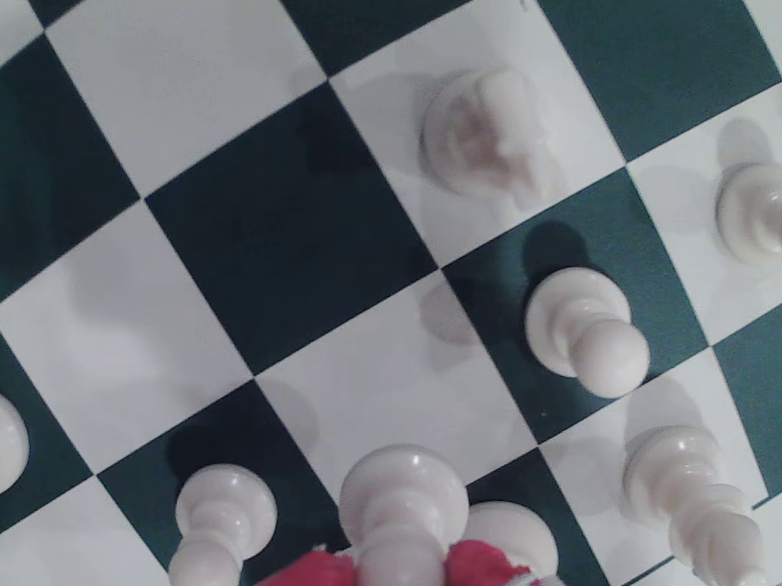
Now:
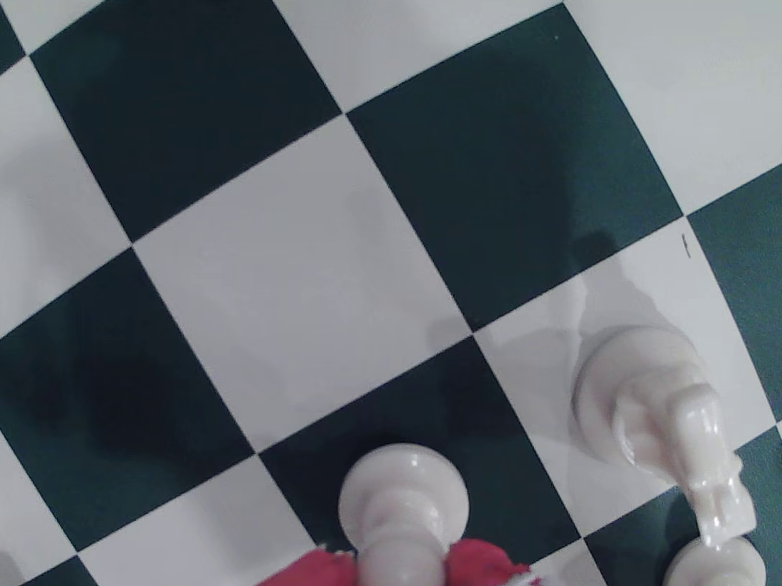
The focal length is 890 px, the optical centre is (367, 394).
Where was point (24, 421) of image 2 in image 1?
out of view
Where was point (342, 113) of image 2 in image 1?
out of view
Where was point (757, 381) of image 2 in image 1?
[601, 126]
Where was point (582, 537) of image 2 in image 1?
[442, 269]
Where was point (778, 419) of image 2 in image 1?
[627, 162]
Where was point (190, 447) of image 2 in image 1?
[88, 199]
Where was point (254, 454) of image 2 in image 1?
[142, 200]
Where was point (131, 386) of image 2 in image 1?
[40, 152]
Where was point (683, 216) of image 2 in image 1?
out of view
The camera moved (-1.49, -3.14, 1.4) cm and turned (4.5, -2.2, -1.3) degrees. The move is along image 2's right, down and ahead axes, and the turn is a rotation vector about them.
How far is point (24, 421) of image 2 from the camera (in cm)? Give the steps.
Match in image 1: out of view, so can't triangulate
Estimated depth ≈ 13.3 cm
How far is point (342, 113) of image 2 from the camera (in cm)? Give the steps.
Match in image 1: out of view, so can't triangulate
Estimated depth ≈ 12.0 cm
